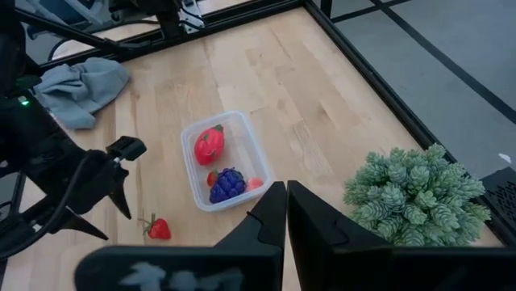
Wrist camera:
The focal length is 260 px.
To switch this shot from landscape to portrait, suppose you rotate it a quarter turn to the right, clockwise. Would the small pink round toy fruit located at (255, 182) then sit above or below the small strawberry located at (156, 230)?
below
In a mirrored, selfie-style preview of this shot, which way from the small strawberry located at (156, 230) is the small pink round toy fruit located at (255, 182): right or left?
left
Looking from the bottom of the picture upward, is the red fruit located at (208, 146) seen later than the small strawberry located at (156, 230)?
yes
